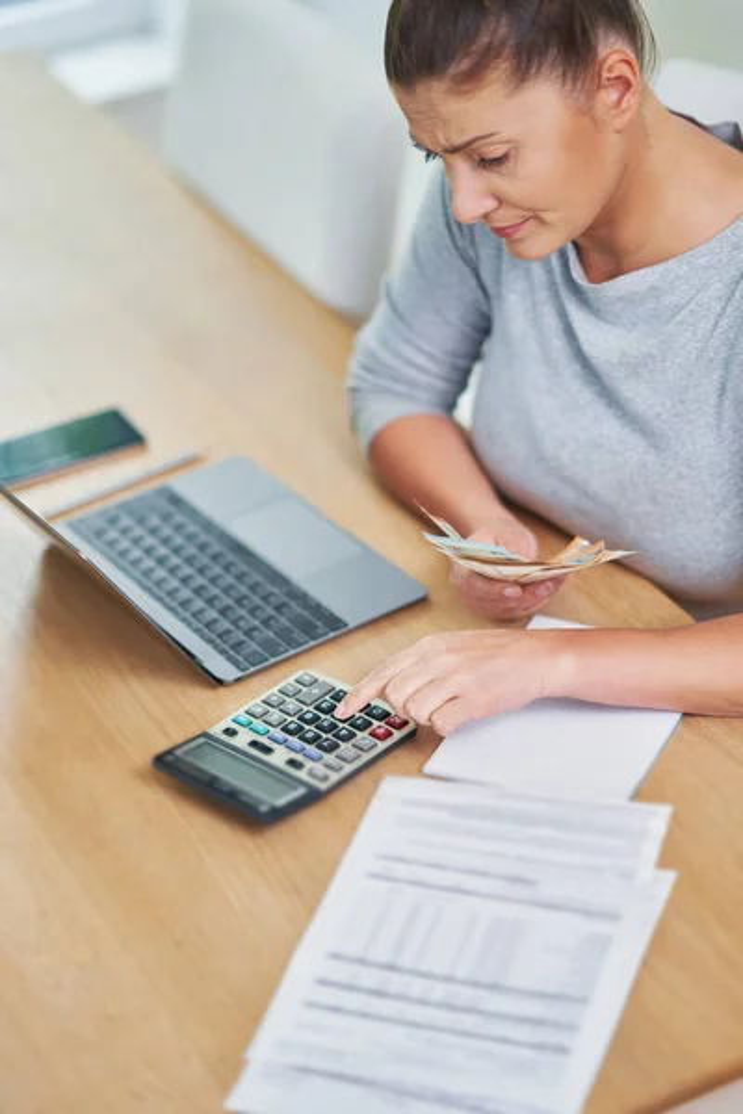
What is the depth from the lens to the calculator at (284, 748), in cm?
123.5
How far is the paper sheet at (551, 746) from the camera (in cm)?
123.7
